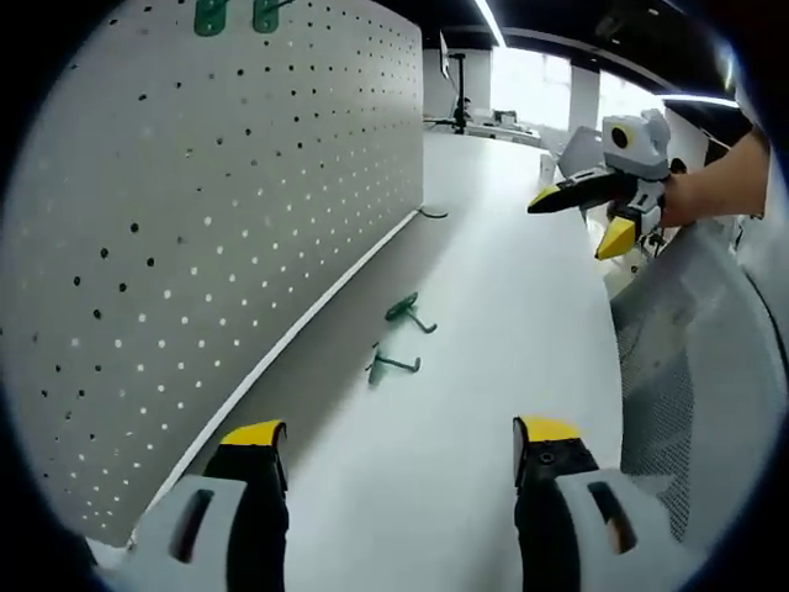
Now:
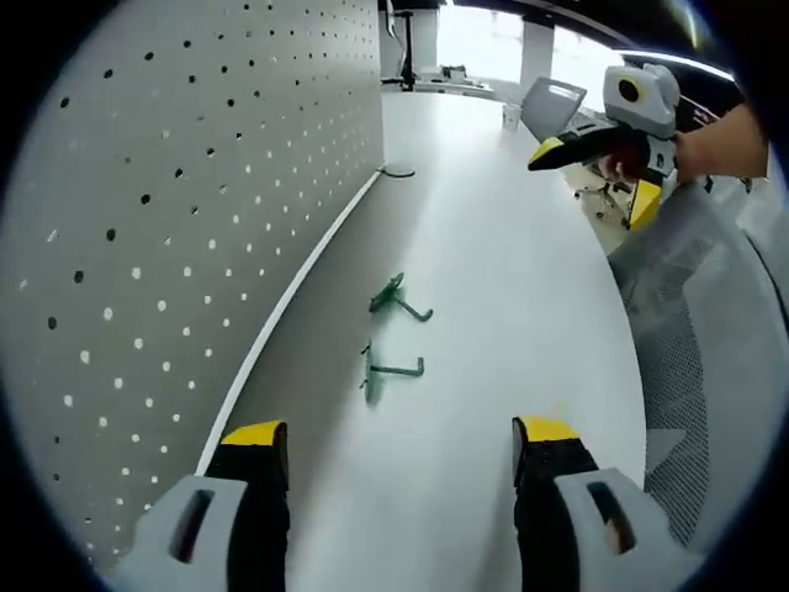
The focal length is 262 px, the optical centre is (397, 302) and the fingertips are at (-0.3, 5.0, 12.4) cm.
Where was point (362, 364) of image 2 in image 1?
[371, 356]
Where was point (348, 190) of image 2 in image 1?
[385, 224]
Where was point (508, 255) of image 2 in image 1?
[515, 288]
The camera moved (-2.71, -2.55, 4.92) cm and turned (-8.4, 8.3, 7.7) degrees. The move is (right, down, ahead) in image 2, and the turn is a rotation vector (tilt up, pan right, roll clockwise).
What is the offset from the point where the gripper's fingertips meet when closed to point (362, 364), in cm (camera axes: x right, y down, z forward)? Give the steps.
Same point in image 1: (371, 356)
Lens distortion: small
Without the rotation = (371, 356) rotated by (8.4, -8.3, -7.7) degrees = (338, 323)
Disparity in y = 323 - 364 = -41 px
Pixels from centre = 323 - 302 = 21 px
Depth = (focal length · move down - pixels from centre · move ahead) / disparity = (262 · (-2.55) - 21 · 4.92) / (-41) = (-668.1 - 103.32) / (-41) = -771.42 / (-41) = 18.8 cm
Right of the camera ≈ -2.6 cm
Down from the camera ≈ 4.6 cm
Offset = (right, down, depth) - fingertips = (-2.6, 4.6, 18.8) - (-0.3, 5.0, 12.4) = (-2.3, -0.4, 6.4) cm
Would closing now pinch that exact spot? no
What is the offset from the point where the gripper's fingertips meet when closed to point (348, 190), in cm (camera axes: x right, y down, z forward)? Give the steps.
Same point in image 1: (385, 224)
Lens distortion: too large to triangulate
Estimated depth ≈ 30.4 cm
Right of the camera ≈ -6.2 cm
Down from the camera ≈ -14.0 cm
Offset = (right, down, depth) - fingertips = (-6.2, -14.0, 30.4) - (-0.3, 5.0, 12.4) = (-5.9, -19.0, 18.0) cm
Would closing now pinch that exact spot? no
